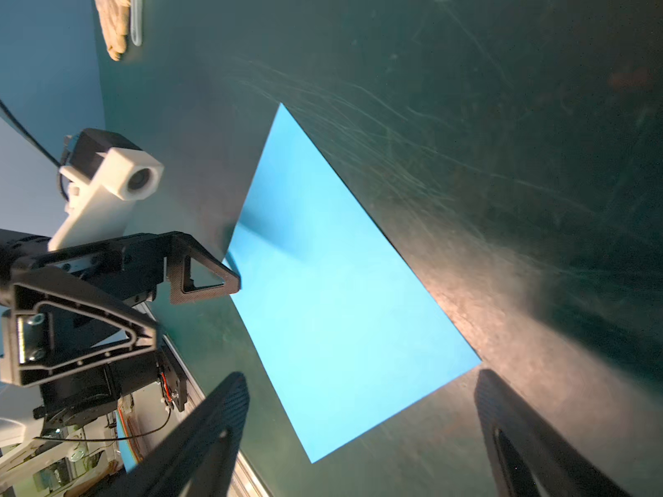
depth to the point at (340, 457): 216 mm
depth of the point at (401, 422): 168 mm
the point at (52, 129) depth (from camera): 600 mm
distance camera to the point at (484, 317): 123 mm
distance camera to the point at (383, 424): 178 mm
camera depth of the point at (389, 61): 136 mm
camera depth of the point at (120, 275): 241 mm
